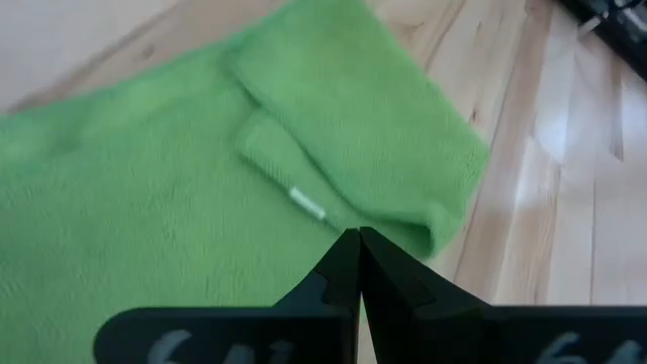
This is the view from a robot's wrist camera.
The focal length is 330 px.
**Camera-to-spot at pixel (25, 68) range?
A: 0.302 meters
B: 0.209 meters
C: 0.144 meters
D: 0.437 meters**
C

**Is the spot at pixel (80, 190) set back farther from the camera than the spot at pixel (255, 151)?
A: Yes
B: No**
B

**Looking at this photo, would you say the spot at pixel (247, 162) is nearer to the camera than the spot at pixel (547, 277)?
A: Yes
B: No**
A

